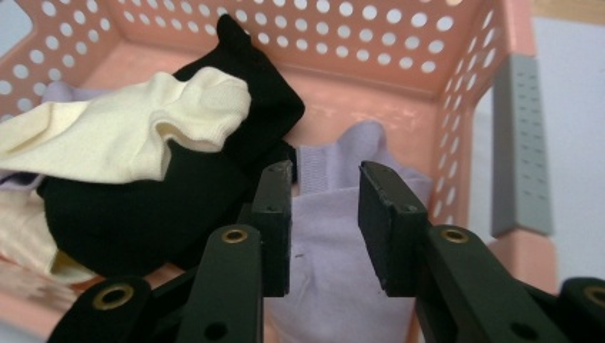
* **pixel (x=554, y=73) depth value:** 0.230 m
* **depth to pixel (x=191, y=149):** 0.159 m
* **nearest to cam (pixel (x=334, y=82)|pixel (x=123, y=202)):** pixel (x=123, y=202)
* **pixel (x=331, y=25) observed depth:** 0.204 m
